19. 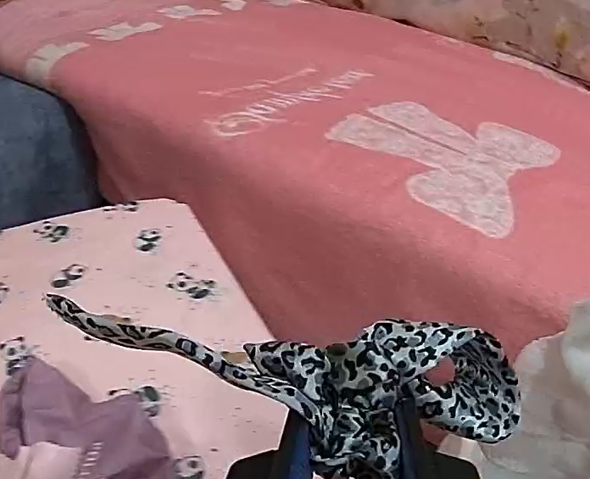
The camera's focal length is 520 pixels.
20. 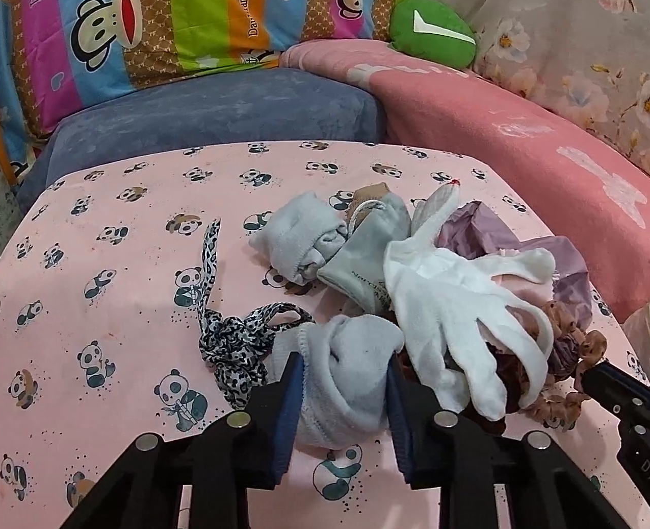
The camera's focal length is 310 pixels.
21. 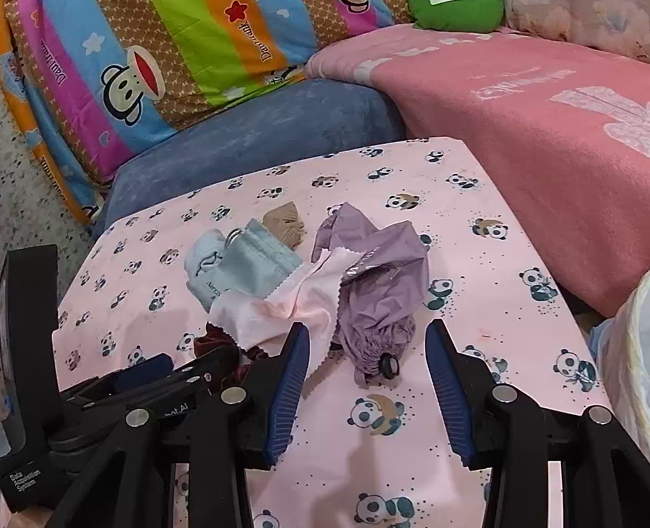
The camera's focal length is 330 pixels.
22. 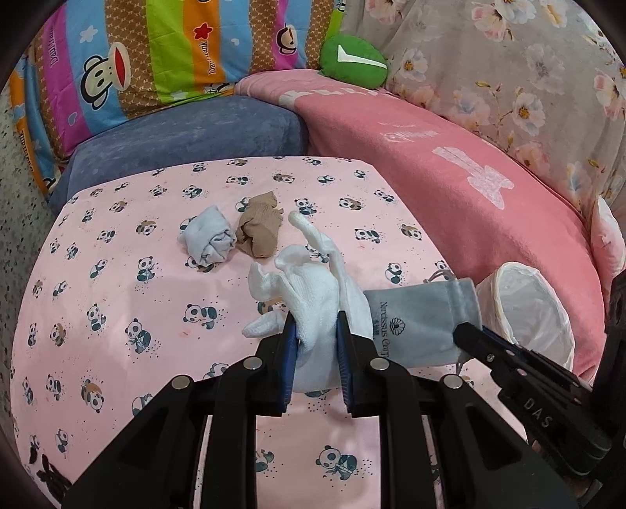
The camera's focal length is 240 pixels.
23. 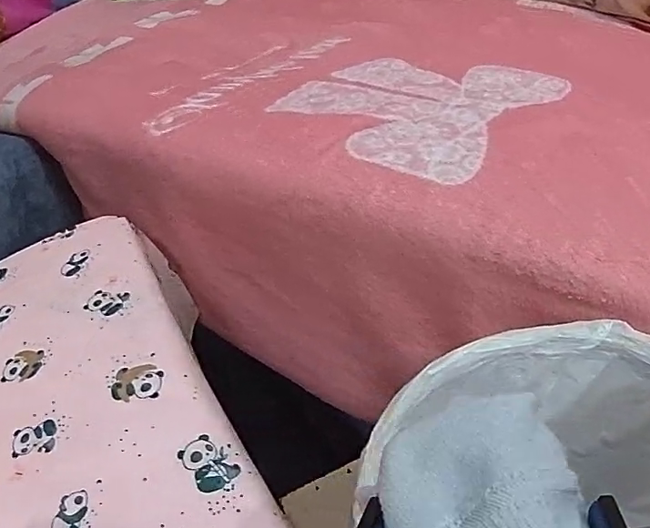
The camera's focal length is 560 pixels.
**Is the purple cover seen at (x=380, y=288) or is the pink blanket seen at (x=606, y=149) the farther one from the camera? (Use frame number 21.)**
The pink blanket.

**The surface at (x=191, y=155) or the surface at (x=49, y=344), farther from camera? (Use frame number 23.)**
The surface at (x=191, y=155).

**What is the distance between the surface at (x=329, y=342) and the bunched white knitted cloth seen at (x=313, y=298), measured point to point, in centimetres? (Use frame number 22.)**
Approximately 2.2 cm.

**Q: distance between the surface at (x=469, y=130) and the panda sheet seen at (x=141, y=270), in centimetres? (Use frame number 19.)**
Approximately 41.6 cm.

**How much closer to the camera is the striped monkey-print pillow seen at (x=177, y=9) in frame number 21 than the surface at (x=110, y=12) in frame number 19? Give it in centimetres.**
22.7 cm.

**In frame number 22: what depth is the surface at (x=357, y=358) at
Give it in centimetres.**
Approximately 8.0 cm.

